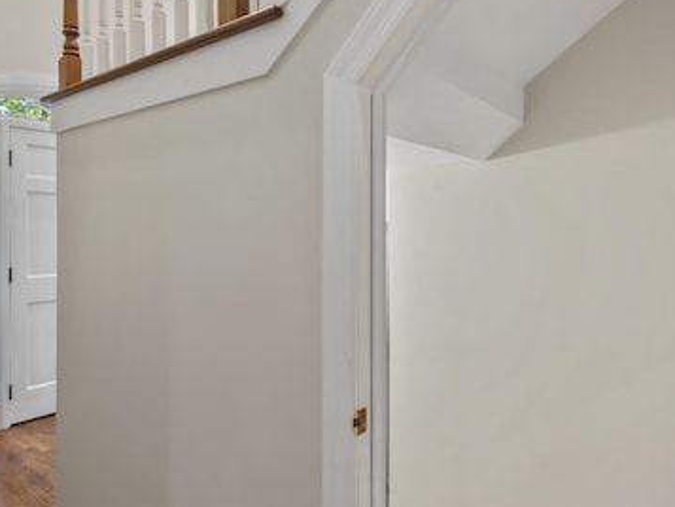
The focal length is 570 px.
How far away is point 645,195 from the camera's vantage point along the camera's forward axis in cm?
174

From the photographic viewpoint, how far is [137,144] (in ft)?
6.16

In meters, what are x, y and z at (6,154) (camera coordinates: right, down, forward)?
(-2.18, -0.65, 3.60)

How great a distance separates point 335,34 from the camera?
1.28m

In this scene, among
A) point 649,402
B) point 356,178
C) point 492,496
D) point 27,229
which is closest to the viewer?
point 356,178

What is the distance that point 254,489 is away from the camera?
1.52 meters

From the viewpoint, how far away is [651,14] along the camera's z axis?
5.57 feet

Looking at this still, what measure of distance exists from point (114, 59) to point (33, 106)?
2226mm

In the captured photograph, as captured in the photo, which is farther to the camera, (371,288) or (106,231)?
(106,231)

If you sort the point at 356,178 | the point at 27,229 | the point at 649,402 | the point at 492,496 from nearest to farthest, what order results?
the point at 356,178
the point at 649,402
the point at 492,496
the point at 27,229

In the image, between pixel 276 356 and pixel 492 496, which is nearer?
pixel 276 356

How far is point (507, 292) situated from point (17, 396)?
10.9 feet

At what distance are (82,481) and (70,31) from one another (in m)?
1.77

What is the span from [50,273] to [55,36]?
5.26 feet

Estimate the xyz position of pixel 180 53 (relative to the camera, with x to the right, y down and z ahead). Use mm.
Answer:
(-467, -592, 1637)

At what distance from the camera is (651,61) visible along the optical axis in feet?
5.60

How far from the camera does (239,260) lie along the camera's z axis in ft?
5.07

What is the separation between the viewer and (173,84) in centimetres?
170

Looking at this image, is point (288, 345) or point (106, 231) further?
point (106, 231)

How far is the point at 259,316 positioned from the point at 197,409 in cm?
41

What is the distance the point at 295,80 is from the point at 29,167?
310 cm

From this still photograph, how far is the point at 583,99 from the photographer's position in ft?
6.00

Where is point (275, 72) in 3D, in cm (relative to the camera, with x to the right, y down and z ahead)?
(-16, -46, 142)
